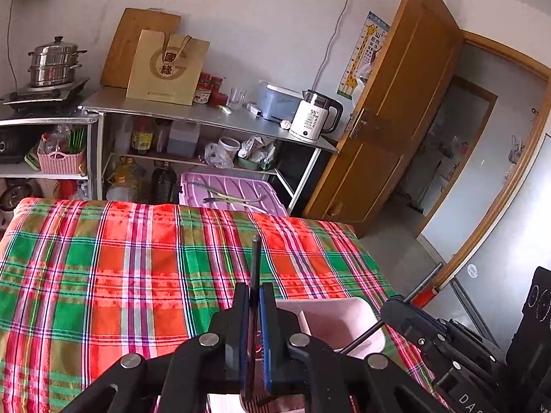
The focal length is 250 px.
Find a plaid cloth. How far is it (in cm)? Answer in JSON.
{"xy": [86, 284], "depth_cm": 28.4}
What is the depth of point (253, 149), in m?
1.438
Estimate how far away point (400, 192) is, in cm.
324.8
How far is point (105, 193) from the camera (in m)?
1.140
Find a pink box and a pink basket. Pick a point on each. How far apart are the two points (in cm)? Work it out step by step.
Pink box: pixel (243, 188), depth ≈ 139.2 cm
Pink basket: pixel (56, 162), depth ≈ 77.3 cm
Gap across the image ≈ 74.9 cm
Depth gap = 139.2 - 77.3 = 61.9 cm
Straight-line distance = √(gap across the image² + depth gap²) = √(74.9² + 61.9²) = 97.2 cm
